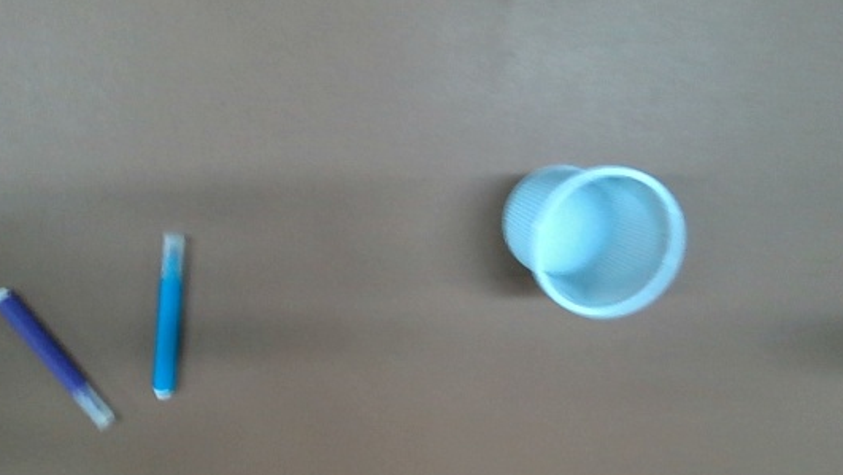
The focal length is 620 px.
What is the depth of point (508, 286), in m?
0.471
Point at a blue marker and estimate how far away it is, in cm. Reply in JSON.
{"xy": [7, 301], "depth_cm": 47.1}
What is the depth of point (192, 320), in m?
0.484
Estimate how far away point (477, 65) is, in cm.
42.4
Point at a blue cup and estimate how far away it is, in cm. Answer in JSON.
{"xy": [599, 232], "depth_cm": 44.7}
